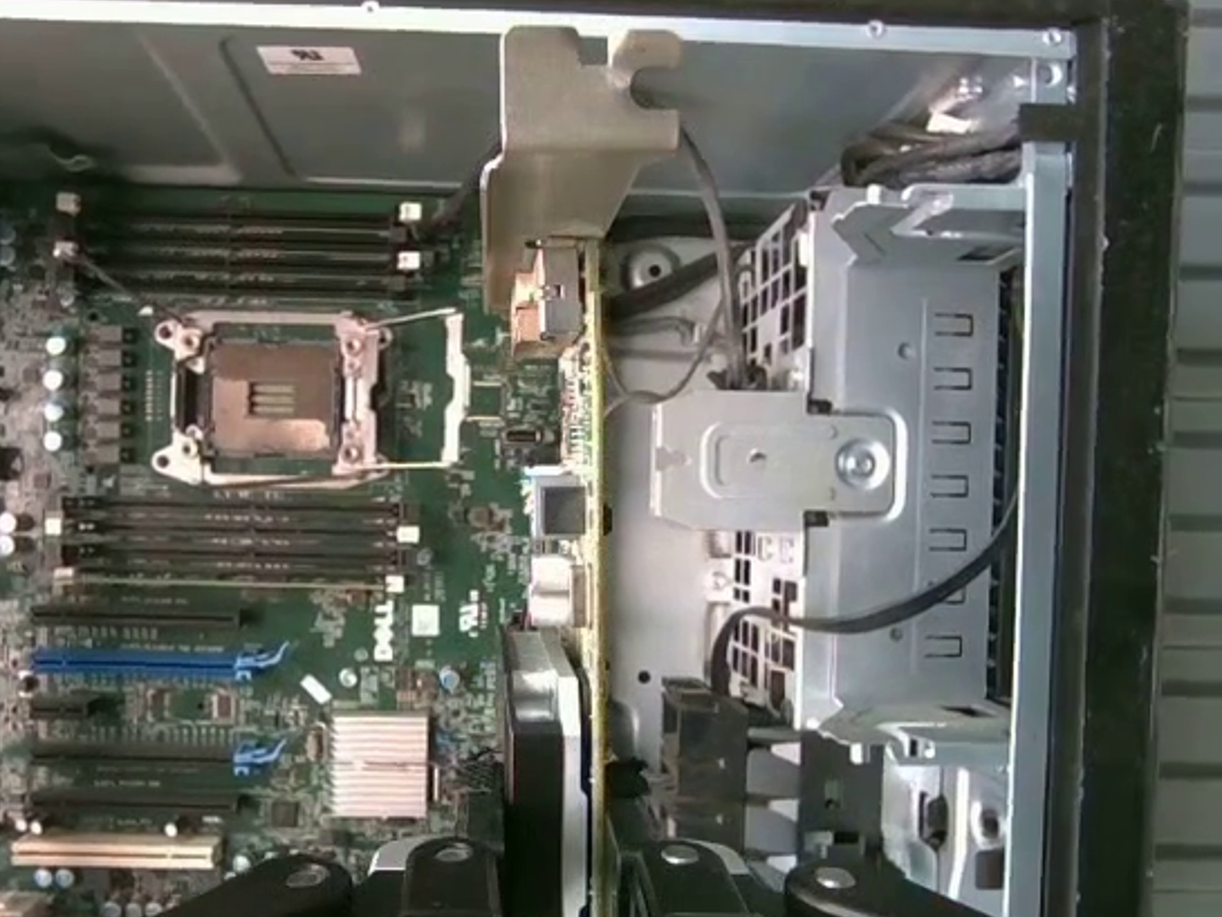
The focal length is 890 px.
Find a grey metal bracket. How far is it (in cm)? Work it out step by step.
Pixel: (741, 460)
Endpoints: (651, 460), (893, 460)
Span in pixels = 893 - 651 = 242 px
Physical span ≈ 8.6 cm
Depth = focal length · physical span / span in pixels = 890 · 8.6 / 242 = 31.6 cm
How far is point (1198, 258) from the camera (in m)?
0.370
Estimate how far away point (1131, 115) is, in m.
0.242
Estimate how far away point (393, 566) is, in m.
0.379
